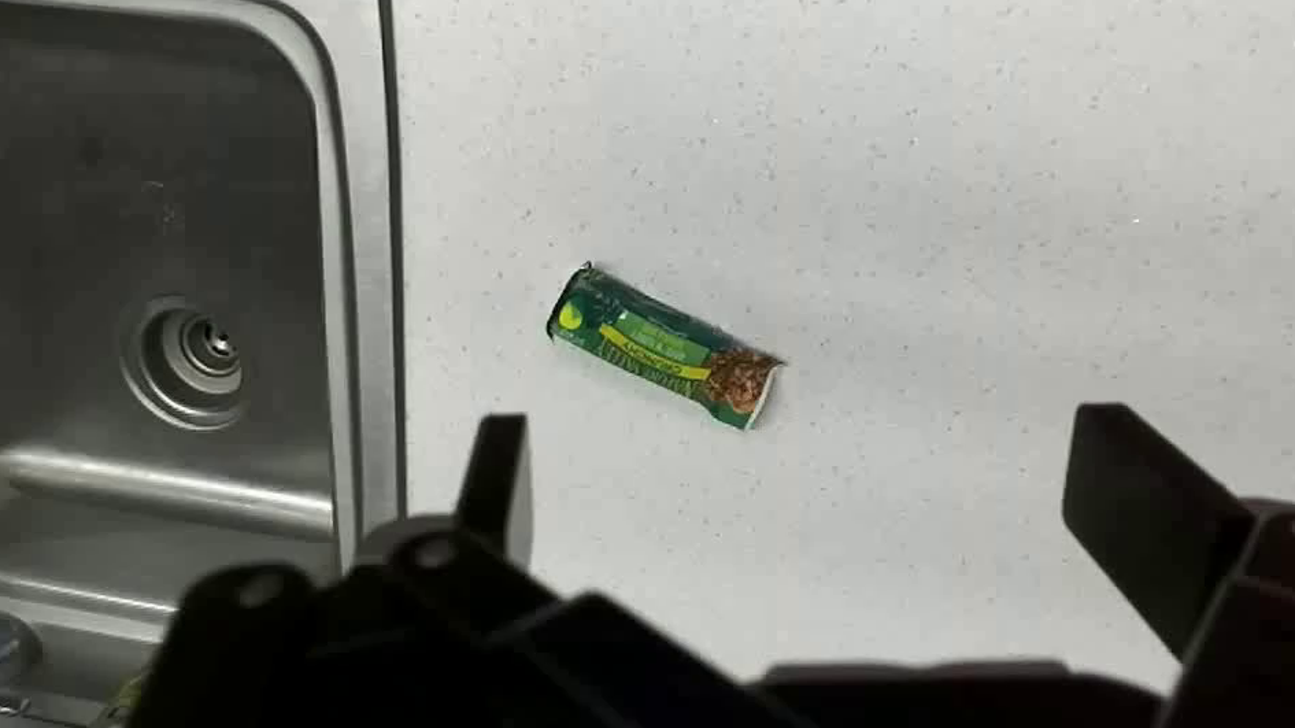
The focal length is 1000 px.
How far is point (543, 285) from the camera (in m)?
0.57
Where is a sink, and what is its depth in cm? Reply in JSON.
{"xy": [367, 265], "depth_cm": 58.3}
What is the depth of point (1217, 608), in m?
0.09
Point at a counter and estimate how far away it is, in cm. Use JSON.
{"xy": [958, 196], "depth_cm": 51.7}
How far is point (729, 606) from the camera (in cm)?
64.3
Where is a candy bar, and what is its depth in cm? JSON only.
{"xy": [669, 348], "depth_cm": 55.0}
